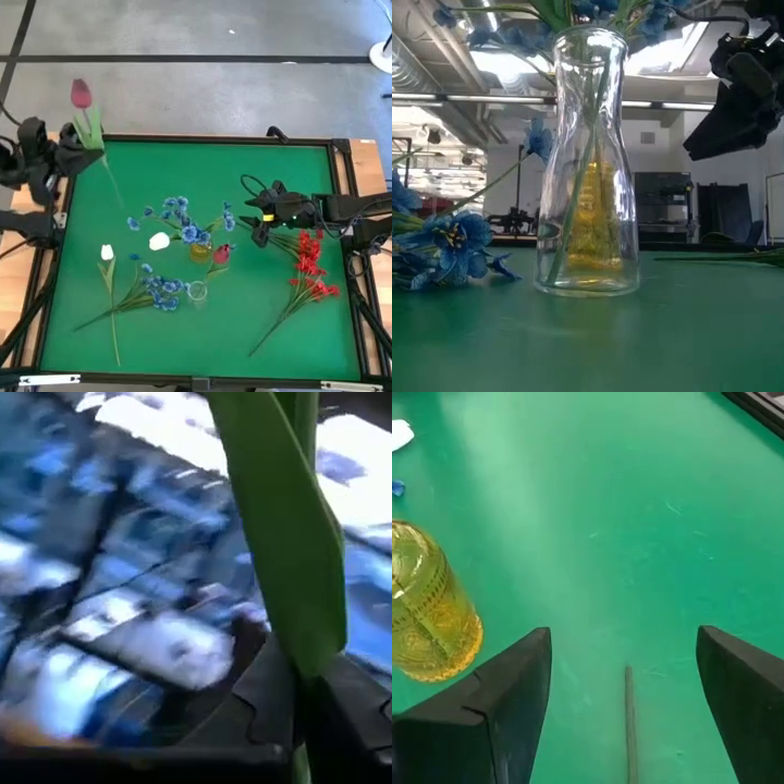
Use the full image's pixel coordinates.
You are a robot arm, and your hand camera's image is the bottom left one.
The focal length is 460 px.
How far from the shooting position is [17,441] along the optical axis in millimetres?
3316

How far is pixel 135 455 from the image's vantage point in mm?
3138

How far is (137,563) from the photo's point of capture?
10.150 feet

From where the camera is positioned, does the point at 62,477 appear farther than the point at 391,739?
Yes

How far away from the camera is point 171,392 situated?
3.047 meters

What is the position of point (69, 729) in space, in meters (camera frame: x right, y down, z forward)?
(-0.275, 0.312, 1.070)

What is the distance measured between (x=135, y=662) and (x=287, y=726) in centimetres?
114.8

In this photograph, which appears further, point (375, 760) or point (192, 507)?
point (192, 507)

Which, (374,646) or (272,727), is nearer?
(272,727)

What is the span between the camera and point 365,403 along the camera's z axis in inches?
114.23

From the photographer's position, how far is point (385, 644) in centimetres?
331.6

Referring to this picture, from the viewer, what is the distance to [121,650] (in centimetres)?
120.4

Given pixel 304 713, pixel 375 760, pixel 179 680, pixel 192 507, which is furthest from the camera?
pixel 192 507

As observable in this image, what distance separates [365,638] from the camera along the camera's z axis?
11.004ft

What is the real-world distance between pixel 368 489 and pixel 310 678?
3302mm

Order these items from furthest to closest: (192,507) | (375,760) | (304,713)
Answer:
(192,507)
(304,713)
(375,760)

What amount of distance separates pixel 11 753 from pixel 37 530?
137.23 inches

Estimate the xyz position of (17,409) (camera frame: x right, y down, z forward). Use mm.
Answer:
(-1208, -1226, 3299)

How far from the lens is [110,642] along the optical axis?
1.215 m

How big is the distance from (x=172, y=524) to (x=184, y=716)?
202.9 centimetres

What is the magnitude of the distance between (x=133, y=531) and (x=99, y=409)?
86.6 centimetres

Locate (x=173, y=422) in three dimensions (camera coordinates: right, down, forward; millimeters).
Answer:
(-138, -1099, 3069)

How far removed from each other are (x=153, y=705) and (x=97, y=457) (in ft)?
7.788
